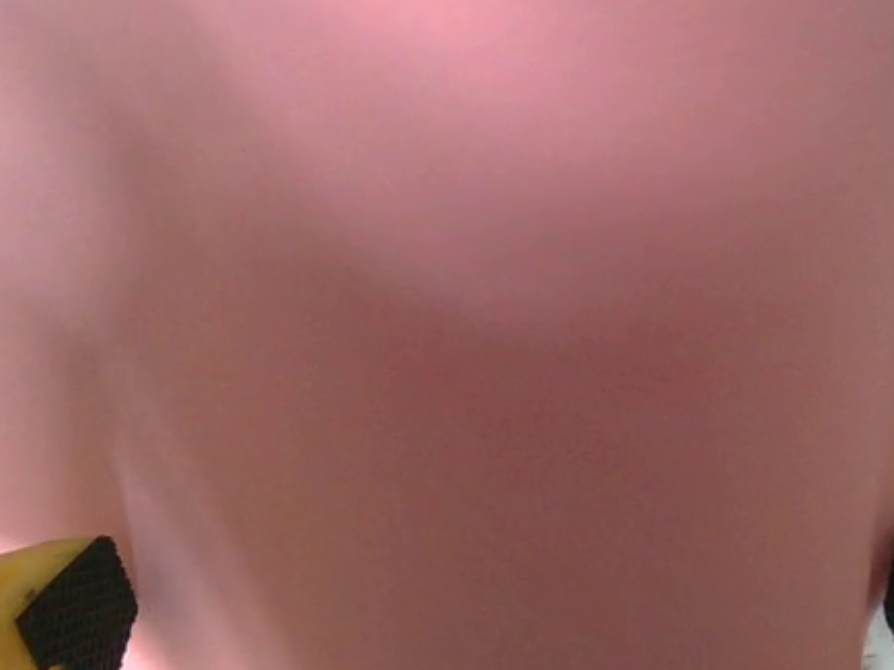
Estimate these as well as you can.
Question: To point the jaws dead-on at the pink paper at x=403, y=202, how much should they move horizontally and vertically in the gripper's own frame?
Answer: left by 1.1 centimeters and up by 4.1 centimeters

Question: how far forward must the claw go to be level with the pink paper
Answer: 1.2 centimeters

